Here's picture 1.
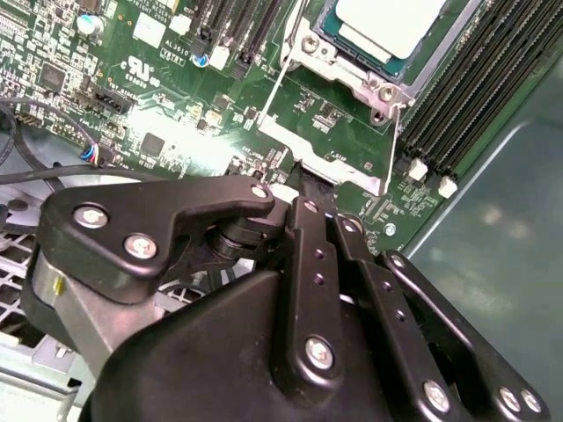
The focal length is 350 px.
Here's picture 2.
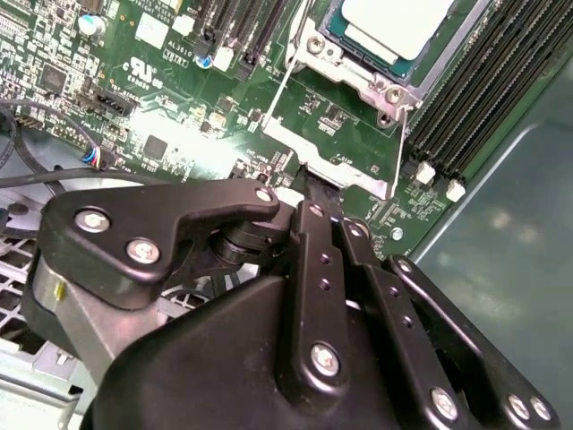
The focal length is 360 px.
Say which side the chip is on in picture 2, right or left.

left

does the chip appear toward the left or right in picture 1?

left

